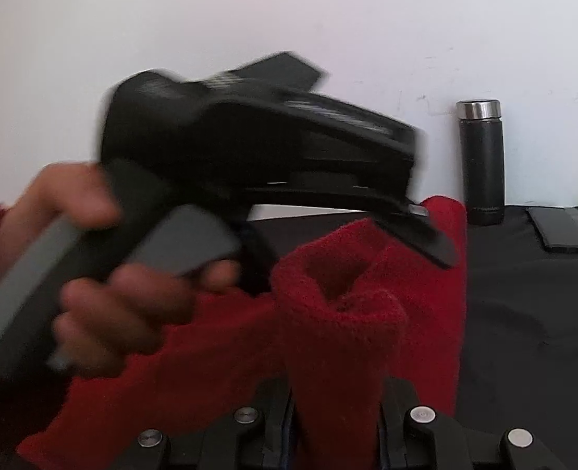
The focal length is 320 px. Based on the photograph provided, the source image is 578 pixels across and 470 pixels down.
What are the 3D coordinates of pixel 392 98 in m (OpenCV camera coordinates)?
(0.162, -0.228, 0.469)

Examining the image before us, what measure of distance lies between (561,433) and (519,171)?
18.61 inches

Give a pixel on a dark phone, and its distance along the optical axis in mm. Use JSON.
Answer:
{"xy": [560, 229], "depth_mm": 333}

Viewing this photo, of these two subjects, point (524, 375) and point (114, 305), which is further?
point (524, 375)

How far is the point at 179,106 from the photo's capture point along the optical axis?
11.0 centimetres

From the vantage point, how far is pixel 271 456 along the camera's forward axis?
63 millimetres

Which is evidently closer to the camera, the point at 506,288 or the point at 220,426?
the point at 220,426

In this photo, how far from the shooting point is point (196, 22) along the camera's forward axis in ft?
1.61

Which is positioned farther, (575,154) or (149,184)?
(575,154)

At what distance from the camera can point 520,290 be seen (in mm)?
251

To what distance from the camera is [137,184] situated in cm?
12.1

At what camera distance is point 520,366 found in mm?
170

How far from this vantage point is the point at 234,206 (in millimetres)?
136

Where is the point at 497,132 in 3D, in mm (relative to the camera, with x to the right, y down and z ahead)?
(304, -164, 385)

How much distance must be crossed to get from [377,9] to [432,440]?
0.56 m

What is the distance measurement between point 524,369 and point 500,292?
0.357 feet

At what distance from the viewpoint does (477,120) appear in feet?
1.29

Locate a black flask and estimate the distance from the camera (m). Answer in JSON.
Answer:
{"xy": [481, 158], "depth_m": 0.409}

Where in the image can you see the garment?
[346, 330]

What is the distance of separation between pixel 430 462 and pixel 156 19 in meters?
0.74
